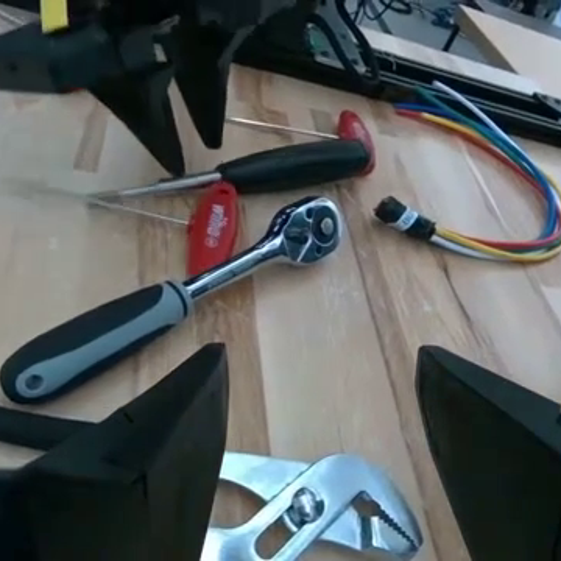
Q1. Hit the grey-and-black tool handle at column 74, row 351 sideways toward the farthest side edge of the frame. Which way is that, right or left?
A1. right

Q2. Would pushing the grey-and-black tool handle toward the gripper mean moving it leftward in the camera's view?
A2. no

